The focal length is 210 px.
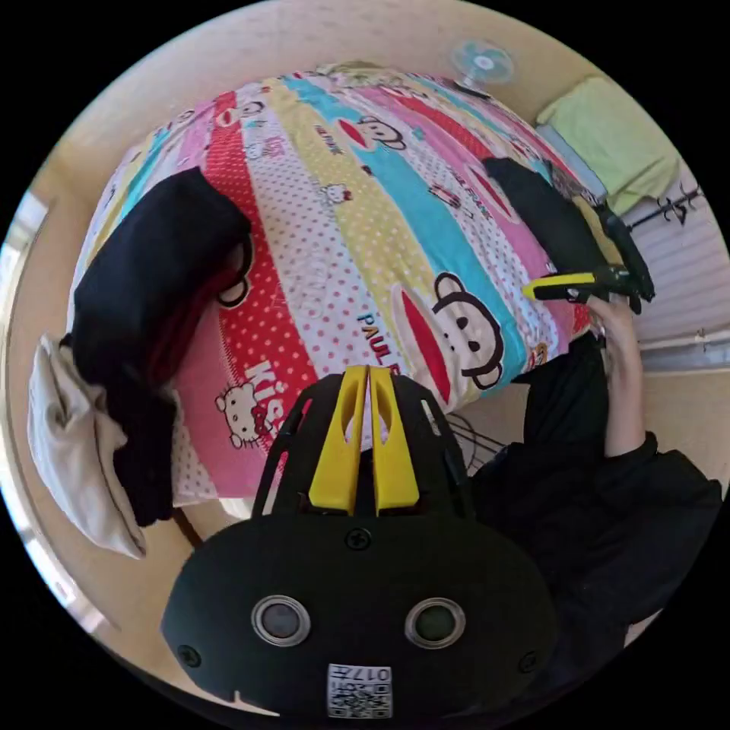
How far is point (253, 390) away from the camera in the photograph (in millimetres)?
287

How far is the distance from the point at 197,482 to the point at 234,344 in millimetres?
250

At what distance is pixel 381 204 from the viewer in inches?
13.33

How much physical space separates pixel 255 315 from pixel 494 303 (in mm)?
413

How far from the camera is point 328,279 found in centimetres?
31.2

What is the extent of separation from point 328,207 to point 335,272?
14.9cm

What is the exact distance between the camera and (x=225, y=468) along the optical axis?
279 mm

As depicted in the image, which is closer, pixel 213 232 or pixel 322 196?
pixel 213 232

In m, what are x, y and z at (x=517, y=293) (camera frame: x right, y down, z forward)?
(0.302, -0.156, 0.360)

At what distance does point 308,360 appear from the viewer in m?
0.297

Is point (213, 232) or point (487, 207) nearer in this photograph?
point (213, 232)

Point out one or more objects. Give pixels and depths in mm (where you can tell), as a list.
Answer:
- striped cartoon bedsheet (358, 228): 326 mm
- folded black garment (544, 209)

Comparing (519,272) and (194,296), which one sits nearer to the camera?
(194,296)

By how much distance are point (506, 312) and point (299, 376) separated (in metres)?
0.381

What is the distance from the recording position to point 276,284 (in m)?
0.304

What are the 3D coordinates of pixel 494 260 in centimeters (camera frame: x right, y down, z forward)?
(25.8, -22.6, 36.3)

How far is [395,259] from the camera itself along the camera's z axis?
1.075 feet

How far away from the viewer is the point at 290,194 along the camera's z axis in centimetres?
31.8
